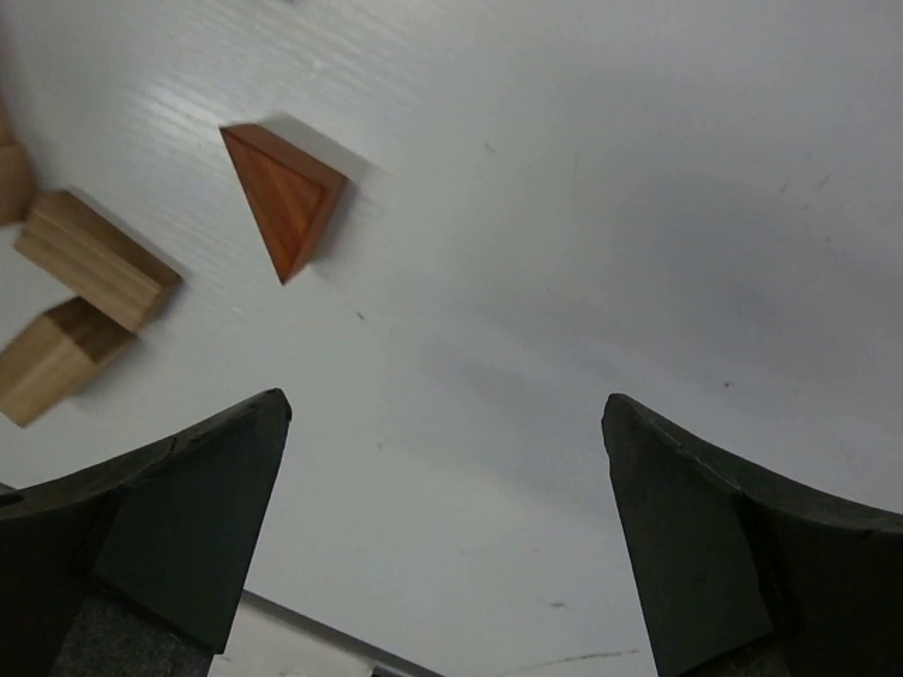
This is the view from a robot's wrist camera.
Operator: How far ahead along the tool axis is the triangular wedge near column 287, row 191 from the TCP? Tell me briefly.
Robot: Approximately 8.3cm.
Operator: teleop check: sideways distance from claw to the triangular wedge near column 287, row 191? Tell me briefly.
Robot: Best guess: 5.7cm left.
